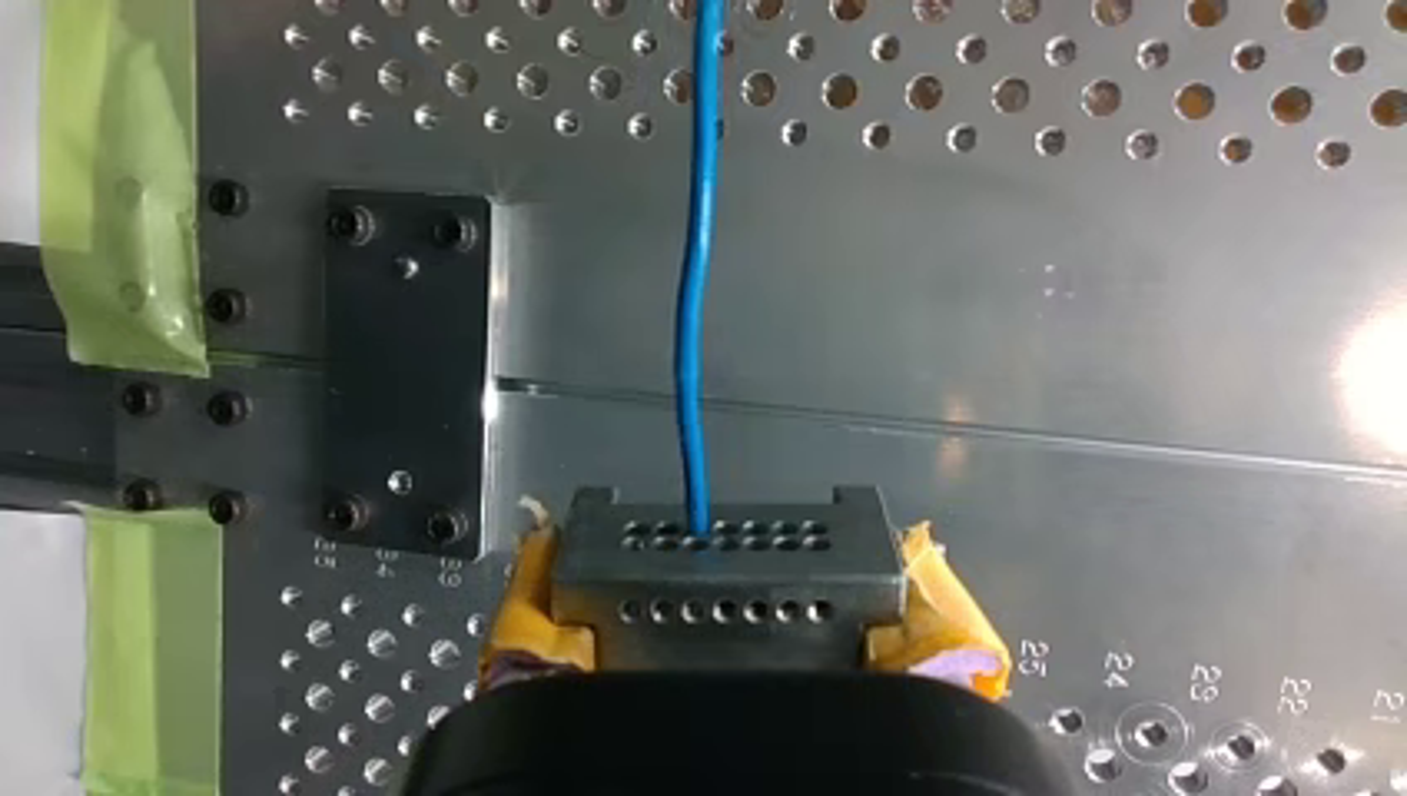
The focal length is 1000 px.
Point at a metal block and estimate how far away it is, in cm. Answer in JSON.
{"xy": [406, 240], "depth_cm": 27.0}
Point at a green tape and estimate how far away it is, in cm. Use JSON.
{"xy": [121, 41], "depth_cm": 28.5}
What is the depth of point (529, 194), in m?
0.27
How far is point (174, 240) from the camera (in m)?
0.29
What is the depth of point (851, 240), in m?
0.25
